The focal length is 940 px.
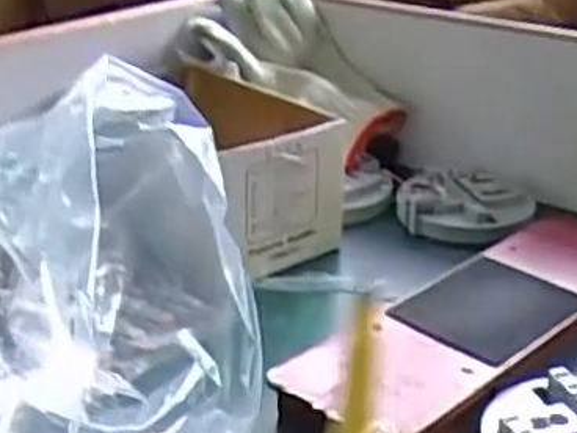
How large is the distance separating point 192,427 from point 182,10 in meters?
0.404

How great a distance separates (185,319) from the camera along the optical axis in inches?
21.69

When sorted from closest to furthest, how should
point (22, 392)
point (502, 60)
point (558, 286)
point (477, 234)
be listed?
point (22, 392), point (558, 286), point (477, 234), point (502, 60)

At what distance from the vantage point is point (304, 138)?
1.975 feet

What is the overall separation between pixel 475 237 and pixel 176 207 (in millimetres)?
233

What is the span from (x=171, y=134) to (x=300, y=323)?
16.1 centimetres

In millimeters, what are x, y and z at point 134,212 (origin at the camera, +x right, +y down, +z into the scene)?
(-92, -2, 568)

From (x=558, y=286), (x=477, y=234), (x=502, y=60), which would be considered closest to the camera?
(x=558, y=286)

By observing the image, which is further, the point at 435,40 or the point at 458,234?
the point at 435,40

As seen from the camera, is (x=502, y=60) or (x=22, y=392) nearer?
(x=22, y=392)

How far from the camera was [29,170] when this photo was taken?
46.5 cm

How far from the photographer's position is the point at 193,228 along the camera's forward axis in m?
0.567

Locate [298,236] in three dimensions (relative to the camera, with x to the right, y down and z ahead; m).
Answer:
(0.007, 0.013, 0.630)

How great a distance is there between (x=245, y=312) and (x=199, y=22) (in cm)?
31.7

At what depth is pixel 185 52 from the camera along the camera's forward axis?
741 mm

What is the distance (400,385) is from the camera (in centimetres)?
47.3

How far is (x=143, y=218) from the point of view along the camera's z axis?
0.570 meters

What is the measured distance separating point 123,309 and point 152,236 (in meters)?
0.062

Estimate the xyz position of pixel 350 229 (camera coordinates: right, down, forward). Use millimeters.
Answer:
(45, 10, 690)

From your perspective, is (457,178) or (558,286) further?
(457,178)

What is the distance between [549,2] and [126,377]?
5.311 ft

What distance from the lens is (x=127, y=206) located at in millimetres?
565

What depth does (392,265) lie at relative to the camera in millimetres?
653
